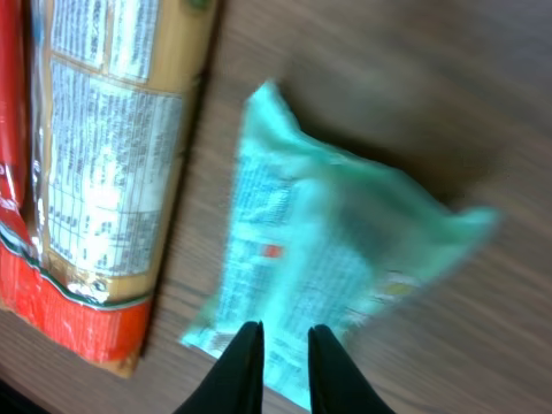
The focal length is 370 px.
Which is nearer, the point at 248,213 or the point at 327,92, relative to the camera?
the point at 327,92

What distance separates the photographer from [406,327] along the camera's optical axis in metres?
0.15

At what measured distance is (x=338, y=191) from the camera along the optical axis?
0.13 m

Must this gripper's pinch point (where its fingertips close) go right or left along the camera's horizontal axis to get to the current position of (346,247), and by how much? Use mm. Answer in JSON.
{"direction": "right", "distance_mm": 23}

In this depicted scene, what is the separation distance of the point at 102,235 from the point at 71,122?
45mm

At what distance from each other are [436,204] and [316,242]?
0.145 ft

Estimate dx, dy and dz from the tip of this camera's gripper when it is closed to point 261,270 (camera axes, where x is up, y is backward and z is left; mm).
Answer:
(8, -62, 9)

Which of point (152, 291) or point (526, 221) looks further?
point (152, 291)

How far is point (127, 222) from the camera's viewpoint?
14.6cm

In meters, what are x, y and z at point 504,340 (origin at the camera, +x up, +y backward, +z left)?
(-0.051, -0.137, -0.086)

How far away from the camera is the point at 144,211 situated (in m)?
0.15

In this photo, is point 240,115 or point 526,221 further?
point 240,115

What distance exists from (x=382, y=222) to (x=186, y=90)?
0.269 ft

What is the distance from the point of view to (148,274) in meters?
0.17

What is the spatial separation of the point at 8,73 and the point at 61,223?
2.24 inches

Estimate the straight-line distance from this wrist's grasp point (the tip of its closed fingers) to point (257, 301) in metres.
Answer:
0.07

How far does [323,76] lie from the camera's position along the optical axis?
0.12 metres

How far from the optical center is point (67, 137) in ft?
0.43

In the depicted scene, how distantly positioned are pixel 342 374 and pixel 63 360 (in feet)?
0.84

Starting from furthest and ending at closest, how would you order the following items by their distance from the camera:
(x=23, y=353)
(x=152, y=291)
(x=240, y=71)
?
1. (x=23, y=353)
2. (x=152, y=291)
3. (x=240, y=71)

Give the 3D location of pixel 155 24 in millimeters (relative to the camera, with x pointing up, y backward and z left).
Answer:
(53, -110, 35)

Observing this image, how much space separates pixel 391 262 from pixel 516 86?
0.07m

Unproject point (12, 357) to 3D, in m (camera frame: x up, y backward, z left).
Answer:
(-0.110, -0.279, 0.194)

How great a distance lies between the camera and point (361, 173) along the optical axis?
128 millimetres

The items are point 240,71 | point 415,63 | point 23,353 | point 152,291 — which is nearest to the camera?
point 415,63

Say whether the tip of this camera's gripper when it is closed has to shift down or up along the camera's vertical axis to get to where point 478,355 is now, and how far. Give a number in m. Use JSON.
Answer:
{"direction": "down", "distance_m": 0.024}

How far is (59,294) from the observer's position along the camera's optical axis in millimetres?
170
